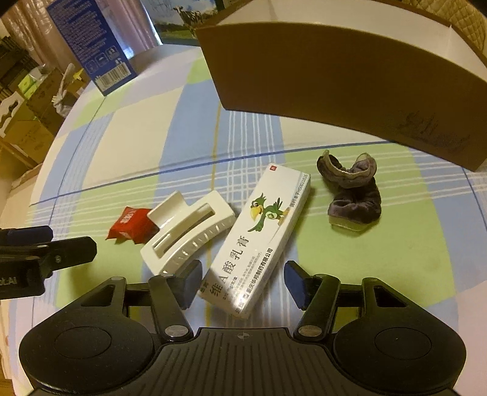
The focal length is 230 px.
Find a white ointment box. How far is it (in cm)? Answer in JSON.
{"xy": [234, 282], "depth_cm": 16.4}
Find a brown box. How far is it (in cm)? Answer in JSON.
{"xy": [384, 69], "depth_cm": 14.8}
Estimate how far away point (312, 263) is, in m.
0.187
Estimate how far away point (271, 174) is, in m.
0.200
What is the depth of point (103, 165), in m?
0.309
